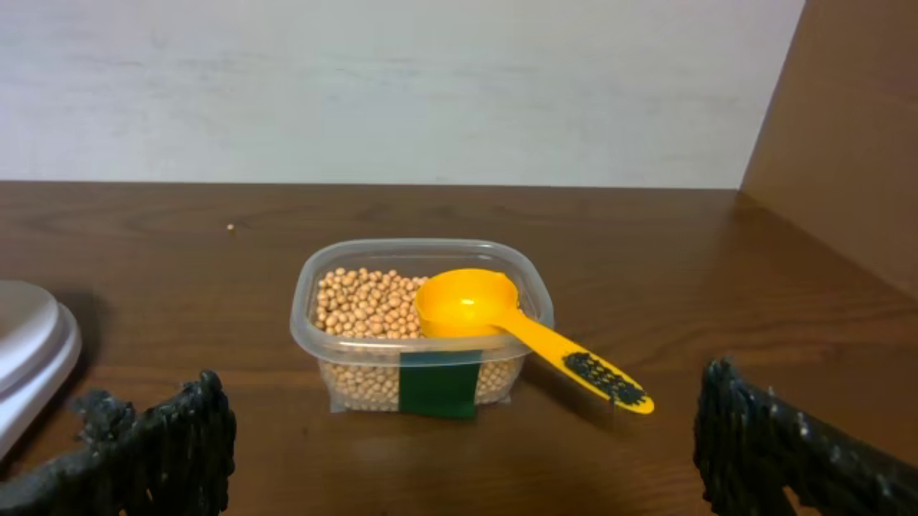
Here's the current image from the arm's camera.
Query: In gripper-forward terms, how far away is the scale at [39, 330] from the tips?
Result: 170 millimeters
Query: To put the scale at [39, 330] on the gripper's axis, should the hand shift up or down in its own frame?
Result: Down
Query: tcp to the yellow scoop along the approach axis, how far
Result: 184 millimeters
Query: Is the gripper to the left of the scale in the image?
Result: No
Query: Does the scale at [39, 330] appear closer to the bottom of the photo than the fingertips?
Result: No
